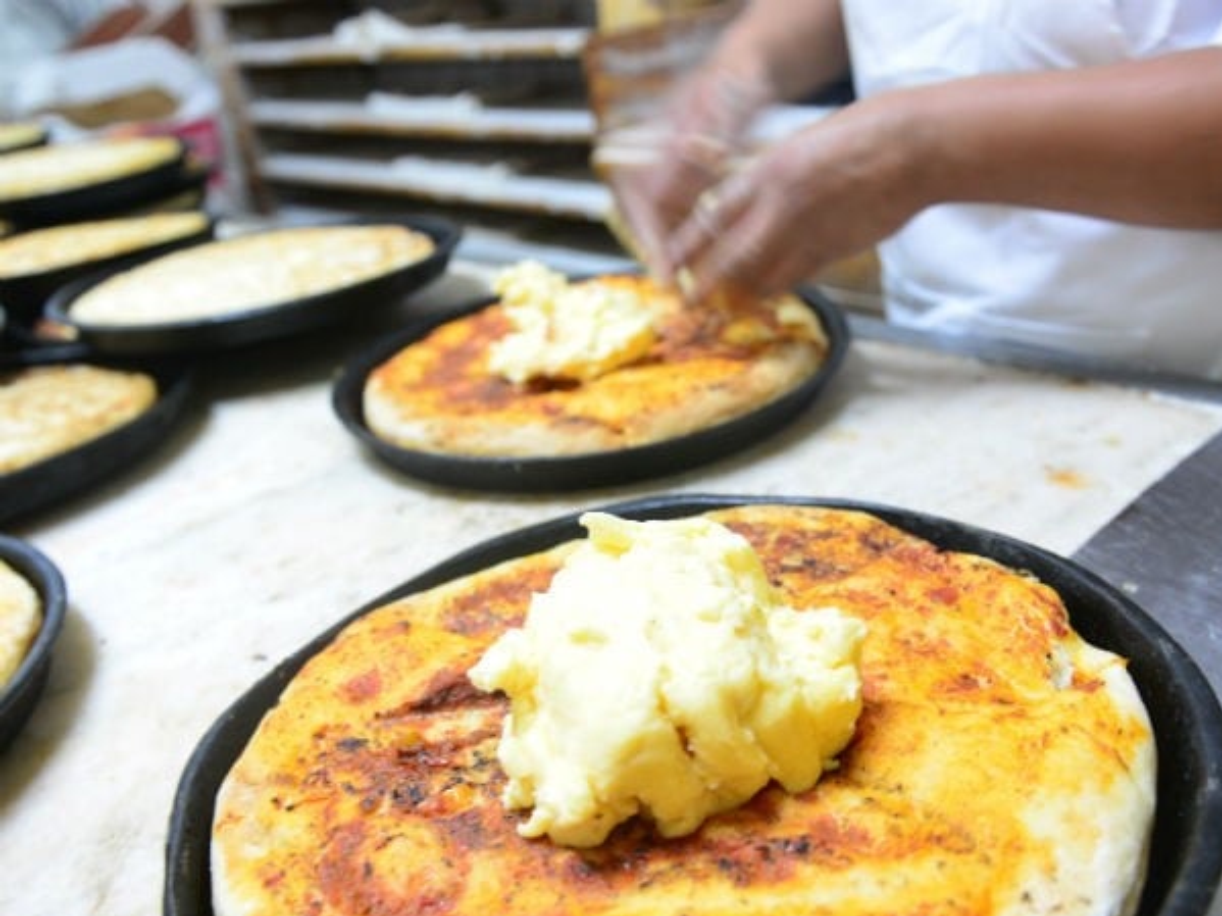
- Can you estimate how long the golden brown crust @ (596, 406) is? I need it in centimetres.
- Approx. 26.2cm
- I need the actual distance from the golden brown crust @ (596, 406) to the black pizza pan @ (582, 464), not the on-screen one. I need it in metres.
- Approx. 0.041m
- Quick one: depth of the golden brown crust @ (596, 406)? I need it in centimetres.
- Approx. 89.5cm
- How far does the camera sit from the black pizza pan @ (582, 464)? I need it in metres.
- Approx. 0.870m
